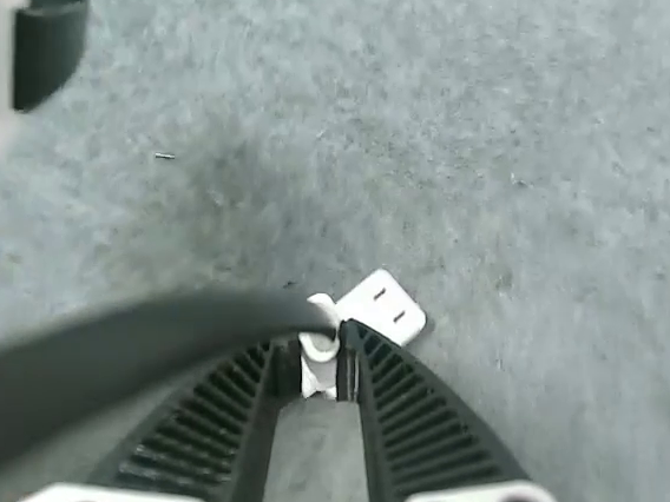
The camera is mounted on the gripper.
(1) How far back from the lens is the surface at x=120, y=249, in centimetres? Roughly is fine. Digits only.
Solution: 23
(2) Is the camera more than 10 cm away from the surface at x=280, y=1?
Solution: Yes
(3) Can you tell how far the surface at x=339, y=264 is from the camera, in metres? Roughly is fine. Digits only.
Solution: 0.24
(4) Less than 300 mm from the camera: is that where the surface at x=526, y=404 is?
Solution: Yes
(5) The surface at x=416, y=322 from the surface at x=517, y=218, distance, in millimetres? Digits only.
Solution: 81
